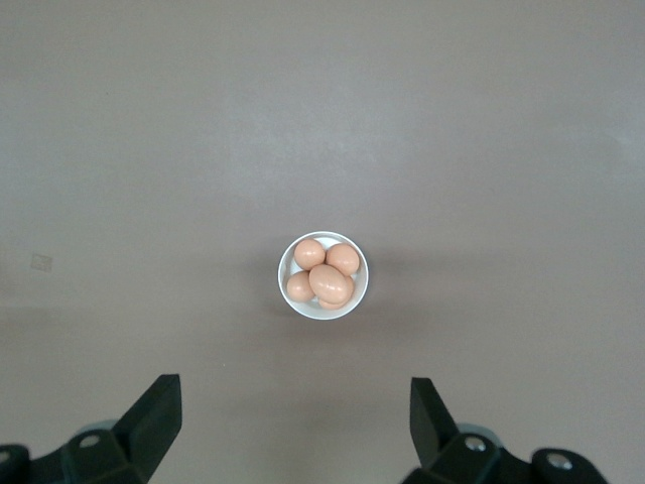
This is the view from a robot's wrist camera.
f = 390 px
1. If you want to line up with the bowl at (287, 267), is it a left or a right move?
left
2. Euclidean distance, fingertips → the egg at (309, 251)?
approx. 35 cm
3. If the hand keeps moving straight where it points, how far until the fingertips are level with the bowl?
approx. 38 cm
